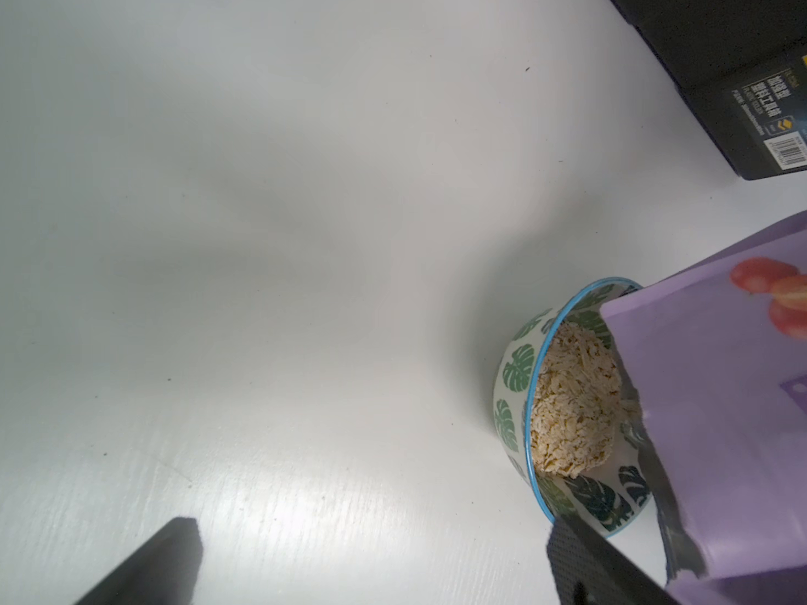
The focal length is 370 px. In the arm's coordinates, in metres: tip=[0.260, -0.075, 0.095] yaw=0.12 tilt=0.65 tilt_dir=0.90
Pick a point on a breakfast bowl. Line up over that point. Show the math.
Breakfast bowl: at (514, 376)
Where the gripper would land: (288, 435)
Offset right in the picture ≈ 0.097 m
Offset up in the picture ≈ 0.024 m
Picture right, in the arm's axes = (cos(yaw), sin(yaw)) = (cos(0.12), sin(0.12)) = (0.993, 0.120)
Picture up, in the arm's axes = (-sin(yaw), cos(yaw)) = (-0.120, 0.993)
Move = offset right × picture right + offset up × picture up = 0.097 × (0.993, 0.120) + 0.024 × (-0.120, 0.993) = (0.093, 0.035) m
Goal = tip + move = (0.260, -0.075) + (0.093, 0.035) = (0.353, -0.040) m
Length of the move = √(0.093² + 0.035²) = 0.099 m
Lined up to begin with (within 0.02 m)? 0.099 ≥ 0.02, so no
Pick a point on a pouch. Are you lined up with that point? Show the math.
Pouch: at (758, 404)
Where the gripper would land: (288, 435)
Offset right in the picture ≈ 0.125 m
Offset up in the picture ≈ 0.023 m
Picture right, in the arm's axes = (cos(yaw), sin(yaw)) = (cos(0.12), sin(0.12)) = (0.993, 0.120)
Picture up, in the arm's axes = (-sin(yaw), cos(yaw)) = (-0.120, 0.993)
Move = offset right × picture right + offset up × picture up = 0.125 × (0.993, 0.120) + 0.023 × (-0.120, 0.993) = (0.121, 0.038) m
Goal = tip + move = (0.260, -0.075) + (0.121, 0.038) = (0.381, -0.037) m
Length of the move = √(0.121² + 0.038²) = 0.127 m
Lined up (within 0.02 m)? 0.127 ≥ 0.02, so no
